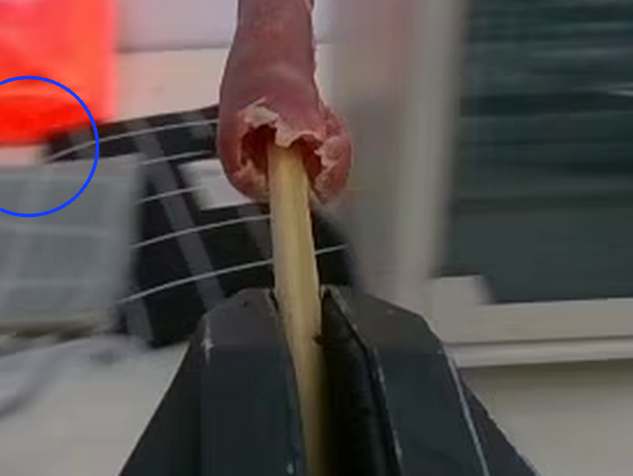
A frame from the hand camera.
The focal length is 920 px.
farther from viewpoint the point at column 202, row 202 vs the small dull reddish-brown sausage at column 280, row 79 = The point at column 202, row 202
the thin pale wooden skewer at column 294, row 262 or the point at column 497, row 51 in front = The thin pale wooden skewer at column 294, row 262
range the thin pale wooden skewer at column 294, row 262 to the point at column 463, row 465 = 0.037 m
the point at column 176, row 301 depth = 0.412 m
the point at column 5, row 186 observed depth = 0.483 m
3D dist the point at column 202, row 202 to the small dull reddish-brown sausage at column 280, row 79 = 0.361 m
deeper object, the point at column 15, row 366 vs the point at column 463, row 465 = The point at column 15, row 366
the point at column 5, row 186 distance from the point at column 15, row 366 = 0.131 m
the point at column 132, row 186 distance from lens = 0.475 m
